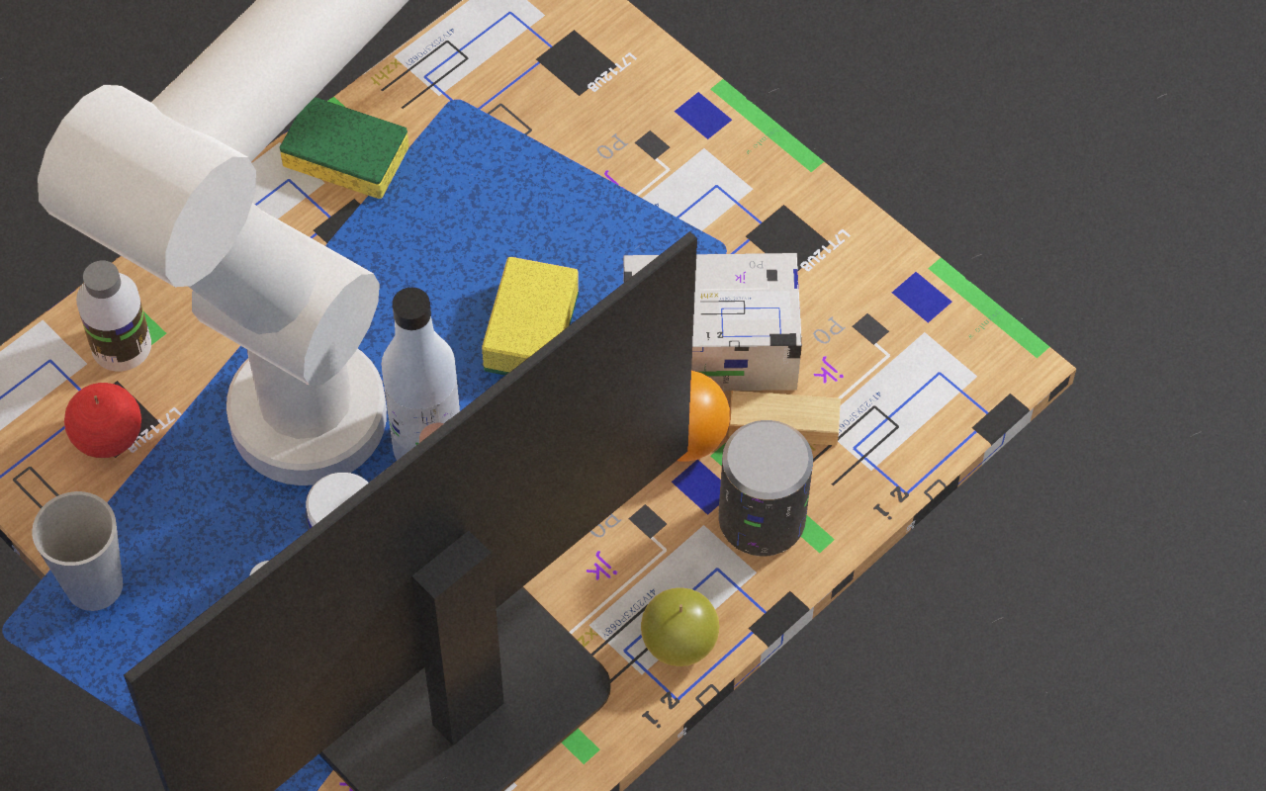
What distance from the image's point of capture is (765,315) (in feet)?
7.930

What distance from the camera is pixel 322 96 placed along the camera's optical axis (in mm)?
3674

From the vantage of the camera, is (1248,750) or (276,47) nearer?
(276,47)

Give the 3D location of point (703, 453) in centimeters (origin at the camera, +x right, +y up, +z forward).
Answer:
(6.0, -4.9, 239.9)

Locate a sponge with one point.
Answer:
(527, 311)

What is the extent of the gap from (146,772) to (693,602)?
1110mm

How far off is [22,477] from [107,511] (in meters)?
0.162

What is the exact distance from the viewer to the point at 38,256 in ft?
11.641

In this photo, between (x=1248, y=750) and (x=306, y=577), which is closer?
(x=306, y=577)

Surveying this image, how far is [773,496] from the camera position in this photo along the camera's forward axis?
2294 millimetres

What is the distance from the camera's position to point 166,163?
1927 mm

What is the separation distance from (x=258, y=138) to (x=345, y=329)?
29.5 centimetres

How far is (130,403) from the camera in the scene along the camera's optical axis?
7.883 feet

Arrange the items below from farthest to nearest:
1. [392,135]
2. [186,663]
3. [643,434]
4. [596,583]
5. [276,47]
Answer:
[392,135], [596,583], [643,434], [276,47], [186,663]

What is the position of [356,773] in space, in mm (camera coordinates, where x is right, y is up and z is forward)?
(-222, -303, 2276)

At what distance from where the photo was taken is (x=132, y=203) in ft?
6.318

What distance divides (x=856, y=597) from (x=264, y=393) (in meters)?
1.139

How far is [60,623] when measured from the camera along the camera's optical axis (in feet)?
7.718

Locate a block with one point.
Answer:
[789,411]
